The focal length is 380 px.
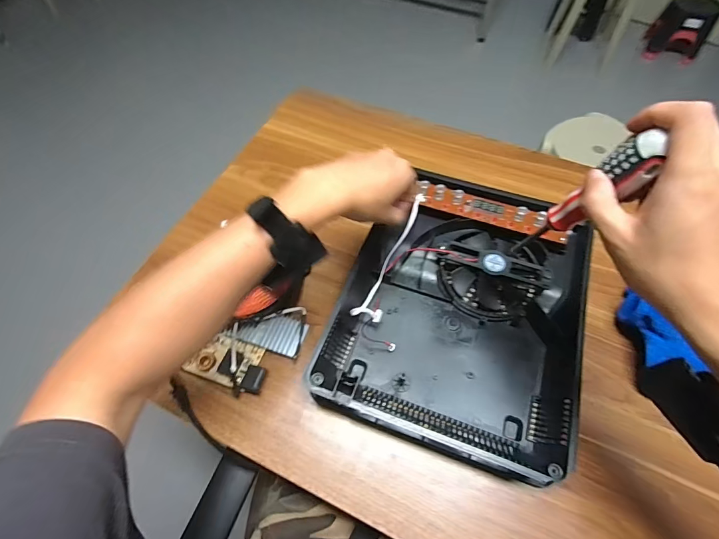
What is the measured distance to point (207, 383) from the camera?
45.2 centimetres

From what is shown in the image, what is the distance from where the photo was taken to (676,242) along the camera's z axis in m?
0.232

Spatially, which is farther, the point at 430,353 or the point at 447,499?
the point at 430,353

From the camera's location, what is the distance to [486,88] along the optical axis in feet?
7.235

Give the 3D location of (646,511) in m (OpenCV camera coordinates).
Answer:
(0.293, 0.248, 0.390)

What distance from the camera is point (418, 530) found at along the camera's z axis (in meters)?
0.379

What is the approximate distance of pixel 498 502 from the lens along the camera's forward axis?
0.390m

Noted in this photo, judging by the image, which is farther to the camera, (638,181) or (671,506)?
(671,506)

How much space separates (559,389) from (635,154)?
0.951 feet

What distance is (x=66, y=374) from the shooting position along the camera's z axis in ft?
0.869

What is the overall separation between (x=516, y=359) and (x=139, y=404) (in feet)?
1.263

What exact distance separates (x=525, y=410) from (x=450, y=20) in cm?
240.0

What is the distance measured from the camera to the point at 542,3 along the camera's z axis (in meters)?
2.063

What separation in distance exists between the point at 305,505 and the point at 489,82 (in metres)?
2.346

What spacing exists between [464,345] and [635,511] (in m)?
0.230

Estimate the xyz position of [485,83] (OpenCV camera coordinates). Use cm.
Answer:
(72.6, -107.7, 220.4)

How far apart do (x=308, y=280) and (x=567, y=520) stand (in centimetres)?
39.8

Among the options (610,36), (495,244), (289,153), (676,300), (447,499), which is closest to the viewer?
(676,300)

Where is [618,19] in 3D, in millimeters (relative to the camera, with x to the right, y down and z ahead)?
(1238, -1194, 1825)

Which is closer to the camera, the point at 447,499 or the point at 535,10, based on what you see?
the point at 447,499

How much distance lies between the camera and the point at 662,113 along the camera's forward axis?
0.796 ft

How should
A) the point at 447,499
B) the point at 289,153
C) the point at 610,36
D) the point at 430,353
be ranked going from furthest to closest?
the point at 610,36, the point at 289,153, the point at 430,353, the point at 447,499

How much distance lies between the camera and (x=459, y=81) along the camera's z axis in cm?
226.1
